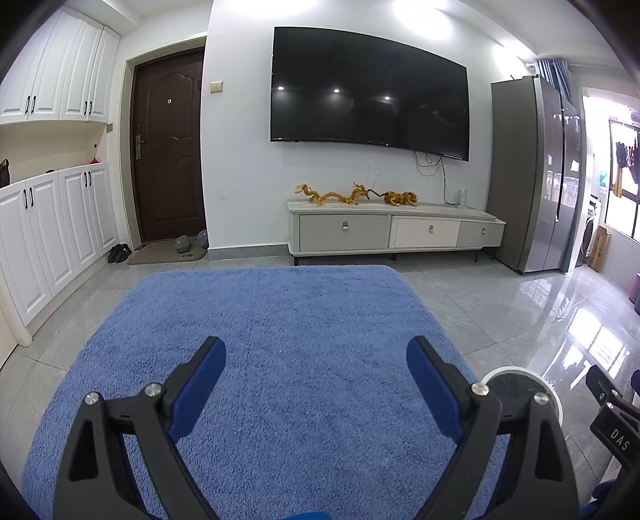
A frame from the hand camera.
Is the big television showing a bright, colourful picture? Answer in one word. No
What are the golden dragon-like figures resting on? They are on top of the long, low cabinet against the wall.
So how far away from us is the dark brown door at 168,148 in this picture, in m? about 1.81m
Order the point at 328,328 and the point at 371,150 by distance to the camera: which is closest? the point at 328,328
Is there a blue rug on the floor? Yes, there is.
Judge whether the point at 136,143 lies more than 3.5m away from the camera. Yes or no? no
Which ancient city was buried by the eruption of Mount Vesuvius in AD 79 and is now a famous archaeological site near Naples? Pompeii was buried by that eruption.
